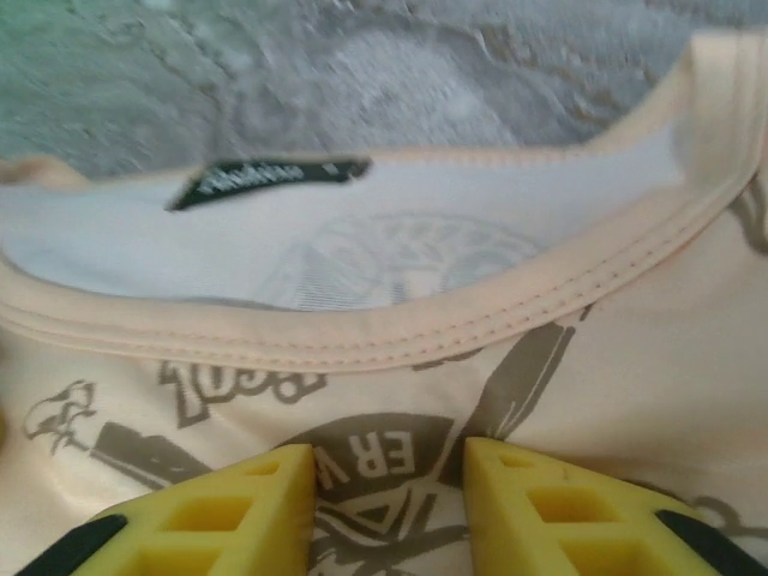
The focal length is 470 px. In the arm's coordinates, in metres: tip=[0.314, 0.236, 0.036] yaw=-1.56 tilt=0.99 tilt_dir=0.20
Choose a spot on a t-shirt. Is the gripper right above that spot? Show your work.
T-shirt: pixel (558, 303)
Spot straight below the gripper: (390, 465)
Gap right in the picture ~ 0.036 m
Gap up in the picture ~ 0.025 m
Picture right, in the arm's axes = (cos(yaw), sin(yaw)) = (cos(-1.56), sin(-1.56)) = (0.011, -1.000)
Picture up, in the arm's axes = (-sin(yaw), cos(yaw)) = (1.000, 0.011)
Move = gap right * picture right + gap up * picture up = 0.036 * (0.011, -1.000) + 0.025 * (1.000, 0.011) = (0.025, -0.036) m
New position = tip + move = (0.314, 0.236) + (0.025, -0.036) = (0.339, 0.200) m
Length of the move = sqrt(0.025**2 + (-0.036)**2) = 0.044 m
Lined up (within 0.02 m)? 0.044 >= 0.02, so no
